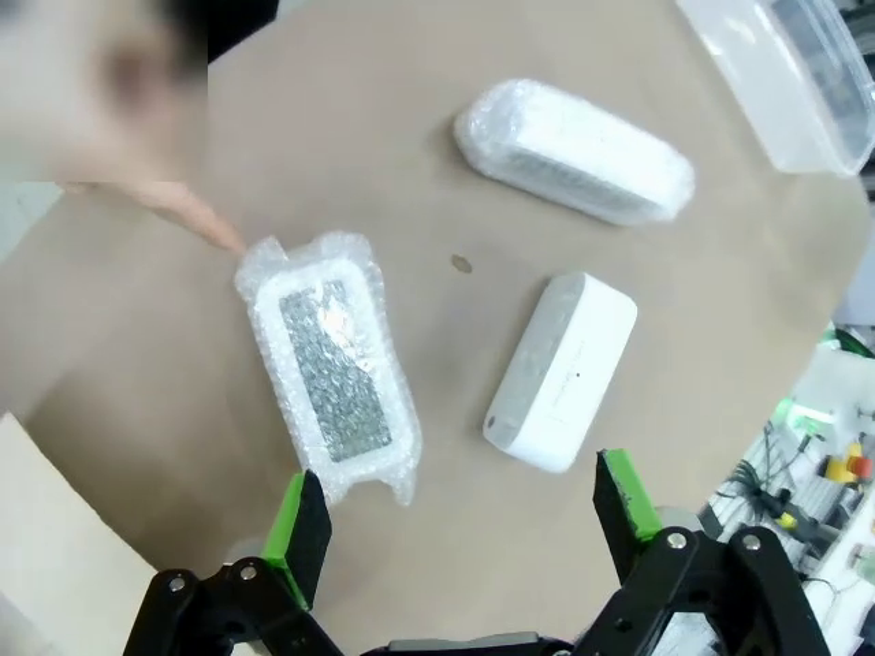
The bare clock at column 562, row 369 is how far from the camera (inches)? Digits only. 12.4
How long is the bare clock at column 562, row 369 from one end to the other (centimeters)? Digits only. 13.3
